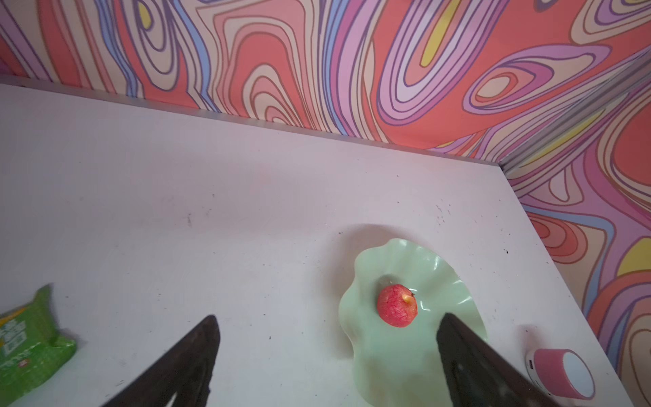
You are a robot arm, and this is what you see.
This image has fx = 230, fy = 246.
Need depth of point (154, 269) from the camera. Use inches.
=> Somewhere near 11.9 inches.
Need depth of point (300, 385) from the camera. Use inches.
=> Somewhere near 11.4 inches.
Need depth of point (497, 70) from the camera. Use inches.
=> Somewhere near 18.9 inches.
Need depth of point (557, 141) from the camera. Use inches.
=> Somewhere near 24.5 inches.
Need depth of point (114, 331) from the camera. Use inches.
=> Somewhere near 10.3 inches.
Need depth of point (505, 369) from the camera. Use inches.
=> Somewhere near 2.6 inches.
